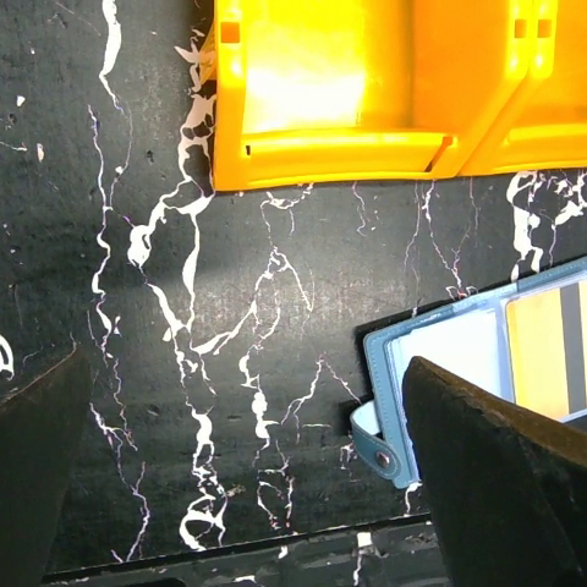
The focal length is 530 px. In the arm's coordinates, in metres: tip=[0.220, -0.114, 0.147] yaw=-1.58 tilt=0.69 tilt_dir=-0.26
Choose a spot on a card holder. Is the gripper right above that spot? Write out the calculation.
Card holder: pixel (517, 336)
Where the gripper would land: (194, 279)
Error right in the picture ~ 0.188 m
Error up in the picture ~ -0.038 m
Picture right, in the arm's axes = (cos(yaw), sin(yaw)) = (cos(-1.58), sin(-1.58)) = (-0.009, -1.000)
Picture up, in the arm's axes = (-sin(yaw), cos(yaw)) = (1.000, -0.009)
Move = error right * picture right + error up * picture up = 0.188 * (-0.009, -1.000) + (-0.038) * (1.000, -0.009) = (-0.040, -0.188) m
New position = tip + move = (0.220, -0.114) + (-0.040, -0.188) = (0.180, -0.302) m
Length of the move = sqrt((-0.040)**2 + (-0.188)**2) = 0.192 m
Lined up (within 0.02 m)? 0.192 >= 0.02, so no
